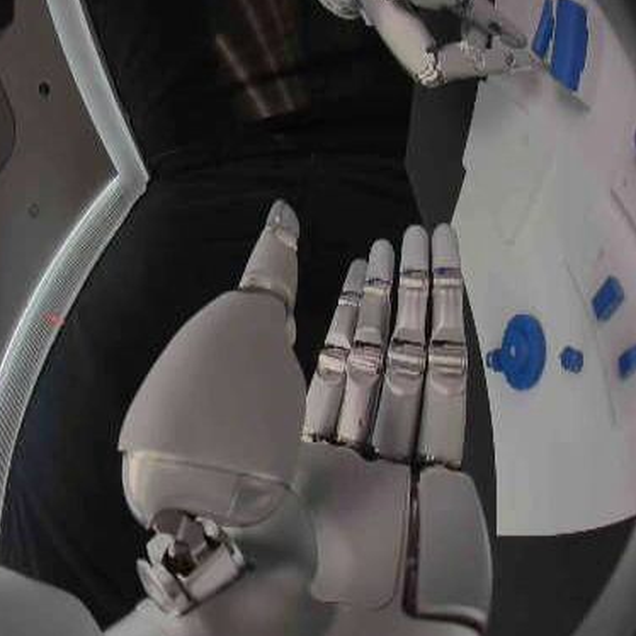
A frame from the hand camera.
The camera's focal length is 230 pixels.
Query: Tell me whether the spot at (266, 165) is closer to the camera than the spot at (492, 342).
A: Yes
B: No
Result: B
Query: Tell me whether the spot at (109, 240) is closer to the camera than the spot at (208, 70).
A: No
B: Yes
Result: A
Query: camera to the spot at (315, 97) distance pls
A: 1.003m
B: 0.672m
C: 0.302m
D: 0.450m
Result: A
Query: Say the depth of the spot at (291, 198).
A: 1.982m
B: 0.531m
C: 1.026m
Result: C
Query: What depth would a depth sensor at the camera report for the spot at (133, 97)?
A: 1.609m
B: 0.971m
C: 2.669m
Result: B
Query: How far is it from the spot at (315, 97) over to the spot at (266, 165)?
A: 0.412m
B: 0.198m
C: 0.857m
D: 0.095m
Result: A
